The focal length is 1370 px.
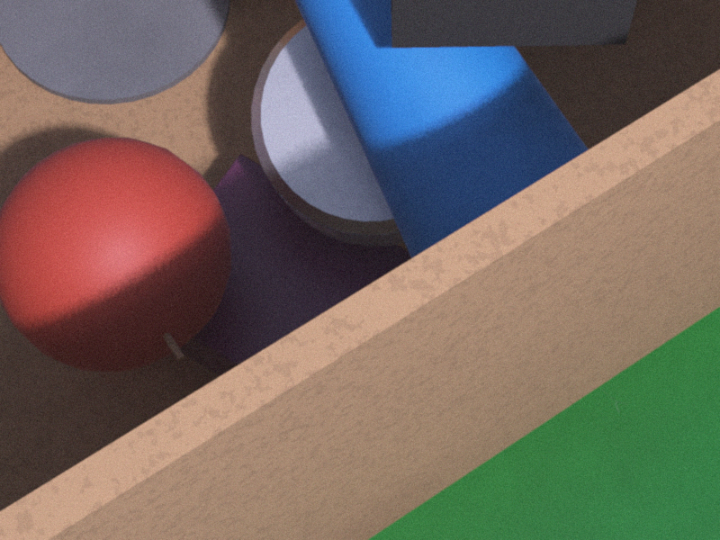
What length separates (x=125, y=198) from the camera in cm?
42.1

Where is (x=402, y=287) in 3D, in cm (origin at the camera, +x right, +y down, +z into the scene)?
(0.9, 0.4, 29.2)

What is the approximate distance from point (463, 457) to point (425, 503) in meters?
0.04

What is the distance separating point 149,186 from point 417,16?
0.333 feet

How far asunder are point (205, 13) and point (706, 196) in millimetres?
272

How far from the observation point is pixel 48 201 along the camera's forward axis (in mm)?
422

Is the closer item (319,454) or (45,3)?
(319,454)

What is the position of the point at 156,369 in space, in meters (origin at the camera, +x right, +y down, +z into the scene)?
(-0.076, 0.037, 0.512)

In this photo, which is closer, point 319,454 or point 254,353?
point 319,454

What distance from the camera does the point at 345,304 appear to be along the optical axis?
290 mm

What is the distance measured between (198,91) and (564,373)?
20.2 centimetres

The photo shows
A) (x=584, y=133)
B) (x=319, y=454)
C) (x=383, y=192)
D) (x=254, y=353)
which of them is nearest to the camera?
(x=319, y=454)

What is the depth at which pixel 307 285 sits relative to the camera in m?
0.49

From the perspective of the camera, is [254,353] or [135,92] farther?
[135,92]

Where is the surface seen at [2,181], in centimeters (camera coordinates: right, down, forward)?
(-14.2, -3.5, 54.1)

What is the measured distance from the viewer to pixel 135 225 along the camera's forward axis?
419mm

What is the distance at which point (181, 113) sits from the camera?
55.3 cm

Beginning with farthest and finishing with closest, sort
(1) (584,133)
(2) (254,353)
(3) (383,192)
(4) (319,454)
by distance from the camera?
1. (1) (584,133)
2. (2) (254,353)
3. (3) (383,192)
4. (4) (319,454)

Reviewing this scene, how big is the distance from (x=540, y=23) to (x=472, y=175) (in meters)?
0.05

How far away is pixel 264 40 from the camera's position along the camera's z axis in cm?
56.7

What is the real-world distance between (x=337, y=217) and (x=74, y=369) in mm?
122

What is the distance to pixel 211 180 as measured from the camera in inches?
21.34

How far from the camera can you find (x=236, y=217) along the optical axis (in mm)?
504
